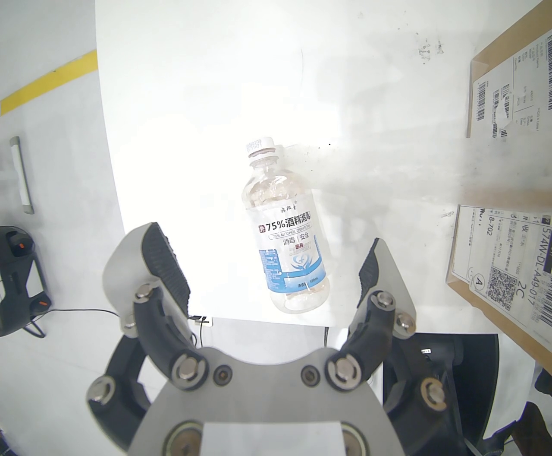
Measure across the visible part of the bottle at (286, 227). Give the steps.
Real span ≈ 17.6 cm
Endpoints: (260, 138), (310, 310)
Apparent span = √((310 - 260)² + (310 - 138)²) = 179 px
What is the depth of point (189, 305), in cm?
31.6
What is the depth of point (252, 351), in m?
1.06
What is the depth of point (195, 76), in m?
0.24
